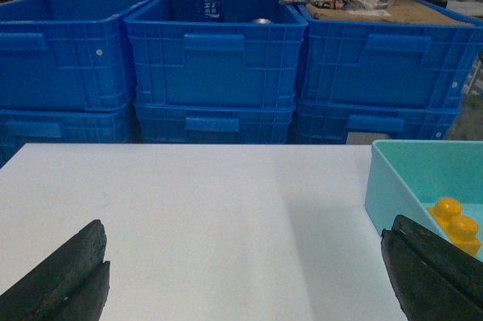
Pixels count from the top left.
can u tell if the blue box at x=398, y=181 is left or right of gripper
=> Easy: right.
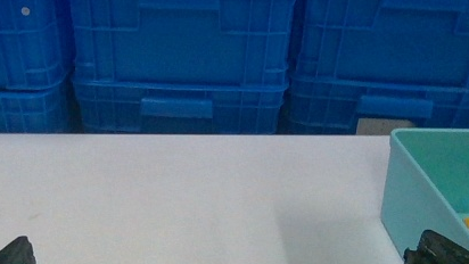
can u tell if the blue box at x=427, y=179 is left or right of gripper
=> Easy: right.
